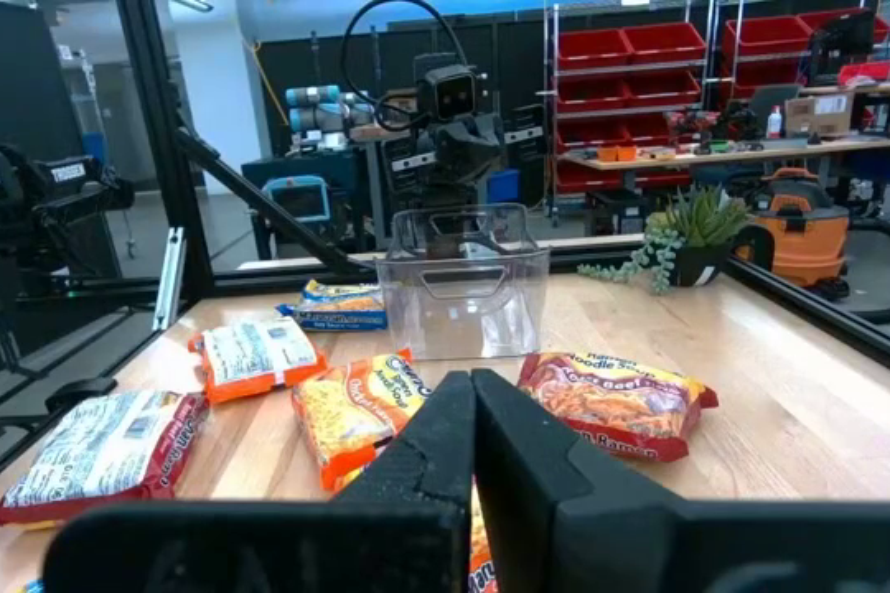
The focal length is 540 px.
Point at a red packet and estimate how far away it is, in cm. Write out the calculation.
Pixel: (608, 396)
Edges: (520, 378), (693, 427)
Size in pixels = √((693 − 520)² + (427 − 378)²) = 180 px
Actual size ≈ 12.1 cm
Distance from the camera = focal length × actual size / size in pixels = 540 × 12.1 / 180 = 36.3 cm
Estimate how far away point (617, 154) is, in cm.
301.5
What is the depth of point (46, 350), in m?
2.991
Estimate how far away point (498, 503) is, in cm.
8.1
